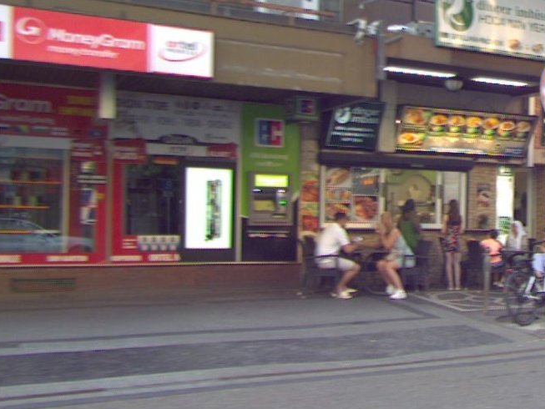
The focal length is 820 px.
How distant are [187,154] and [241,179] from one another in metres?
2.39

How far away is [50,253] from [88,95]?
2213 mm

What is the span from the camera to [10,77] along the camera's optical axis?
1257cm

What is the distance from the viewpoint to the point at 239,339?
9271mm

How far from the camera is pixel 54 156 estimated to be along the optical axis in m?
13.1

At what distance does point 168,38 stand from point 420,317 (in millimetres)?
4582

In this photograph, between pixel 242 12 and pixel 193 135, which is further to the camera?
pixel 193 135

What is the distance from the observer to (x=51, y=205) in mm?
12830

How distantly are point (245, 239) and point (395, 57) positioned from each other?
3692mm

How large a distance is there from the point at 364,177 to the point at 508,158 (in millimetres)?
2924

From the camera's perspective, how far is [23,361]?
841 cm

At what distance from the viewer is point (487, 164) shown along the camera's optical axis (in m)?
15.2

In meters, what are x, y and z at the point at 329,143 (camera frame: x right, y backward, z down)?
(0.97, -13.96, -0.98)

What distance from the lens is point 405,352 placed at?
8.78 metres

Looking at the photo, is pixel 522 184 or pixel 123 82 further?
pixel 522 184

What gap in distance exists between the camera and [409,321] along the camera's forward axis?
10366 mm

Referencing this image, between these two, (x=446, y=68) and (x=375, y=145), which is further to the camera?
(x=375, y=145)

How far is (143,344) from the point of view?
9.13 metres

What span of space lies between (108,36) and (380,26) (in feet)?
11.7

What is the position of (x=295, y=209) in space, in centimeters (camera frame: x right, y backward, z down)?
(41, -1376, 7)

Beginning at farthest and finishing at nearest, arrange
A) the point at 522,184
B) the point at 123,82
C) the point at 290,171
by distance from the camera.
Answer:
the point at 522,184
the point at 290,171
the point at 123,82

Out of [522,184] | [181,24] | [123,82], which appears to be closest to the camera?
[181,24]

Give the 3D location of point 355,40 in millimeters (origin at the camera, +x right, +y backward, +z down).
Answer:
(1149, -11427, -2176)
